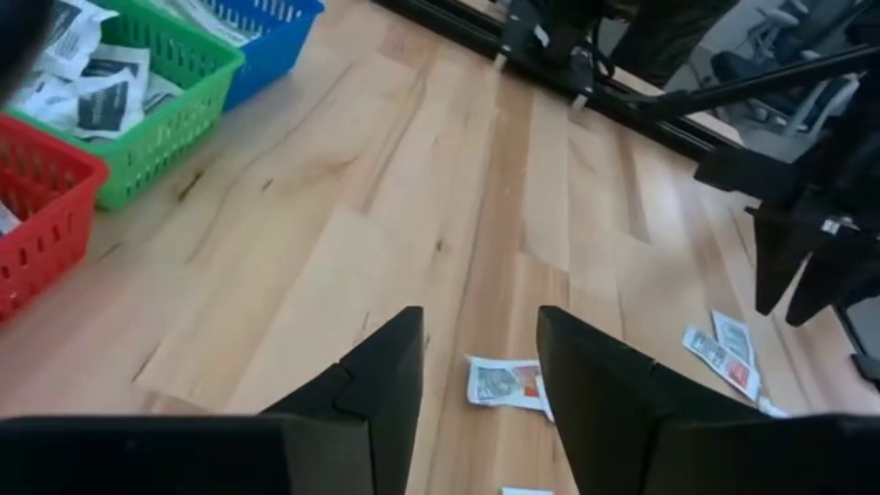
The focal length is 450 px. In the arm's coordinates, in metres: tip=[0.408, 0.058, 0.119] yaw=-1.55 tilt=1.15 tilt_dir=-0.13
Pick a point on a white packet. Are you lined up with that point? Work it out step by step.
White packet: at (737, 373)
Spot straight below the gripper: (375, 486)
Offset right in the picture ≈ 0.272 m
Offset up in the picture ≈ 0.108 m
Picture right, in the arm's axes = (cos(yaw), sin(yaw)) = (cos(-1.55), sin(-1.55)) = (0.021, -1.000)
Picture up, in the arm's axes = (-sin(yaw), cos(yaw)) = (1.000, 0.021)
Move = offset right · picture right + offset up · picture up = 0.272 · (0.021, -1.000) + 0.108 · (1.000, 0.021) = (0.114, -0.270) m
New position = tip + move = (0.408, 0.058) + (0.114, -0.270) = (0.522, -0.212) m
Length of the move = √(0.114² + (-0.270)²) = 0.293 m
Lined up (within 0.02 m)? 0.293 ≥ 0.02, so no
